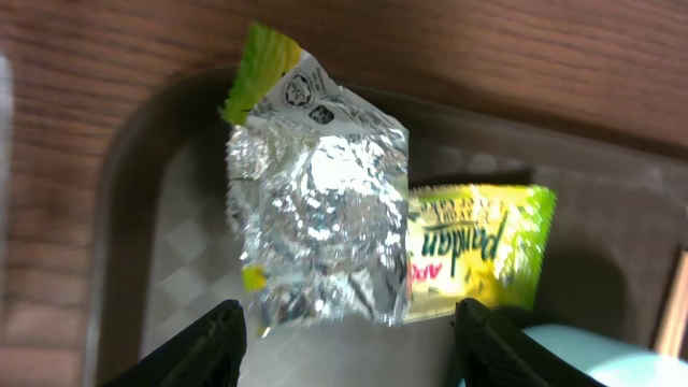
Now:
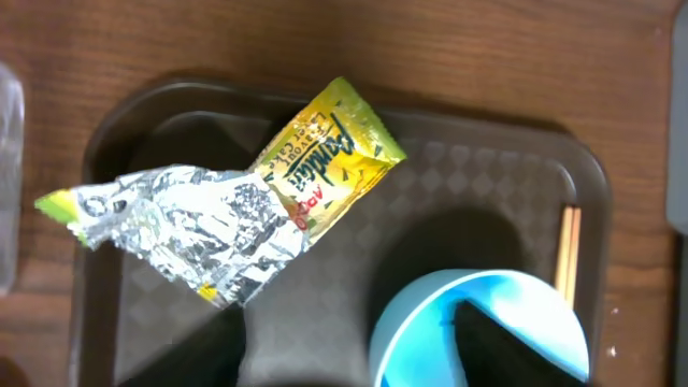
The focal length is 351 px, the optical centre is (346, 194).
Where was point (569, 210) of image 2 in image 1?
[686, 255]
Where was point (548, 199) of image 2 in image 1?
[664, 240]
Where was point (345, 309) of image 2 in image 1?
[420, 368]
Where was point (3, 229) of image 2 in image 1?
out of view
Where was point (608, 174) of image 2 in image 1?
out of view
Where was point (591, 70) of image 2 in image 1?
out of view
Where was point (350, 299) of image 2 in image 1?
[428, 357]
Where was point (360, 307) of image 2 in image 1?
[438, 367]
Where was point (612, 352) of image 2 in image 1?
out of view
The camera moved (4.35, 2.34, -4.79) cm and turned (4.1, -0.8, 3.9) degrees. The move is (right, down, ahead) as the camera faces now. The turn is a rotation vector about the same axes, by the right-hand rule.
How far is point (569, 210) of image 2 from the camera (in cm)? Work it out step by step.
Match in image 1: (686, 255)
Lens distortion: small
Without the rotation = (686, 255) rotated by (-4.1, 0.8, -3.9) degrees = (704, 258)
Shift in x = 704 - 569 = 135 px
Pixels from centre = 704 - 346 = 358 px
Depth = (focal length * move right - pixels from centre * move ahead) / shift = (351 * 4.35 - 358 * (-4.79)) / 135 = (1526.85 - (-1714.82)) / 135 = 3241.67 / 135 = 24.0 cm
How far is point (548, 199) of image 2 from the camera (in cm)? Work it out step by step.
Match in image 1: (664, 240)
Lens distortion: small
Without the rotation = (664, 240) rotated by (-4.1, 0.8, -3.9) degrees = (680, 244)
Shift in x = 680 - 548 = 132 px
Pixels from centre = 680 - 346 = 334 px
Depth = (focal length * move right - pixels from centre * move ahead) / shift = (351 * 4.35 - 334 * (-4.79)) / 132 = (1526.85 - (-1599.86)) / 132 = 3126.71 / 132 = 23.7 cm
